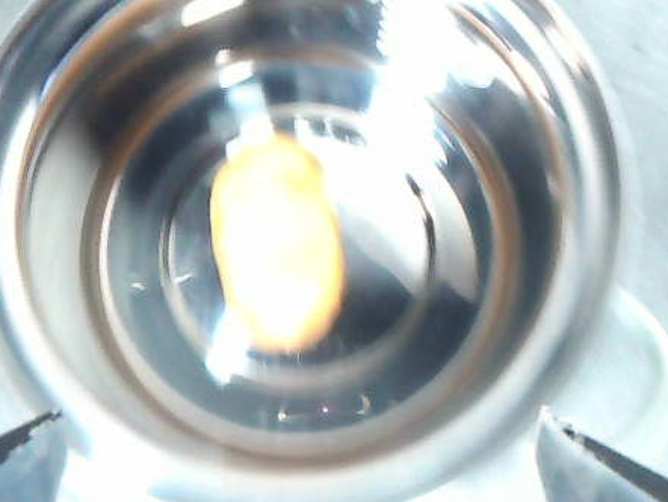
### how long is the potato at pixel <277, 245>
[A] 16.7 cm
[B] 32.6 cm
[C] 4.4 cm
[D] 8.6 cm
[D]

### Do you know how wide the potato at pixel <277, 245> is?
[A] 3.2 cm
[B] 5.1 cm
[B]

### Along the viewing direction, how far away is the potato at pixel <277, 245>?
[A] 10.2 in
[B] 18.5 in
[A]

